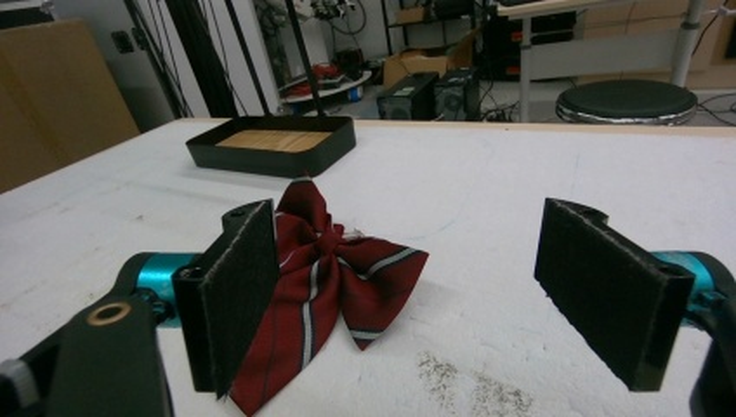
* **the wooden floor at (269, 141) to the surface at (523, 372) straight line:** 39.0 centimetres
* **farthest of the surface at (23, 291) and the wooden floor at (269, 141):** The wooden floor at (269, 141)
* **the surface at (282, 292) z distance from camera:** 21.7 centimetres
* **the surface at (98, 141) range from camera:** 174.5 centimetres
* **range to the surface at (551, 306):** 19.3 centimetres
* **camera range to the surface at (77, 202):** 44.0 centimetres
